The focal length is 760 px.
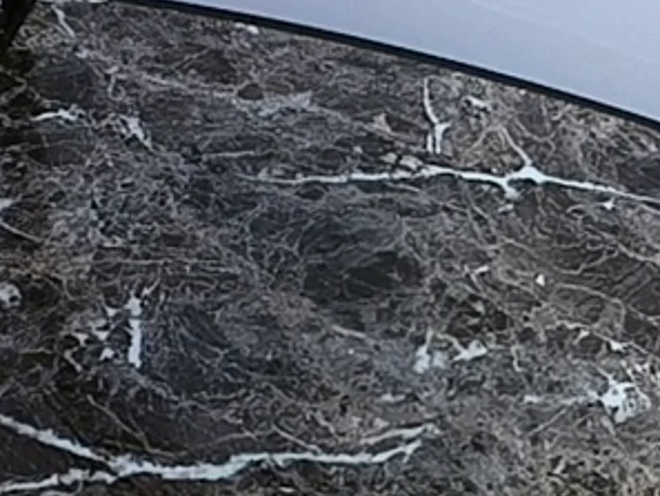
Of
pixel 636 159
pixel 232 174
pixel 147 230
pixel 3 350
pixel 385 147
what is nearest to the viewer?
pixel 3 350

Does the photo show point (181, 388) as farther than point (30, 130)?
No

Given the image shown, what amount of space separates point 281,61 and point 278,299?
0.185 metres

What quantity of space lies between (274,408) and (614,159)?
0.316 m

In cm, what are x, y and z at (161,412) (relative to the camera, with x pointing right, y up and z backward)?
(-8.0, -7.6, -34.8)

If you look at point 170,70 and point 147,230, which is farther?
point 170,70

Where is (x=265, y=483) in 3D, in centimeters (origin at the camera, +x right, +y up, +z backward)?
(-3.1, -10.7, -33.9)

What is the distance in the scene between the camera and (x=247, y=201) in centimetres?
42.9

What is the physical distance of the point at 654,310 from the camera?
0.449 metres

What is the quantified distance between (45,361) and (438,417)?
19.8 centimetres

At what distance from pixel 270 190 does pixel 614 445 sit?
241 millimetres

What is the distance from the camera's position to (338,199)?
445 millimetres

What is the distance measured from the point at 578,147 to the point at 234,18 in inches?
10.38

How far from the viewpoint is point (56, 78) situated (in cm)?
45.5

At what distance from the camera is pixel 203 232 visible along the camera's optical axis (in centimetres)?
41.2

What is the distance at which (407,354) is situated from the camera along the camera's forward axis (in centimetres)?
39.4

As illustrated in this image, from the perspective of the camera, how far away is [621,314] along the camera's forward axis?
0.442m

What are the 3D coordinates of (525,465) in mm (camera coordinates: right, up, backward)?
(99, -111, -370)

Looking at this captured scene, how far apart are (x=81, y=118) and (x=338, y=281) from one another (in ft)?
0.606

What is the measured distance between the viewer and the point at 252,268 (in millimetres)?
405

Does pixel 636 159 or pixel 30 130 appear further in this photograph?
pixel 636 159

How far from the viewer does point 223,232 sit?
1.360ft

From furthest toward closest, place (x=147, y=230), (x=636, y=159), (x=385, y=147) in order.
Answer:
1. (x=636, y=159)
2. (x=385, y=147)
3. (x=147, y=230)
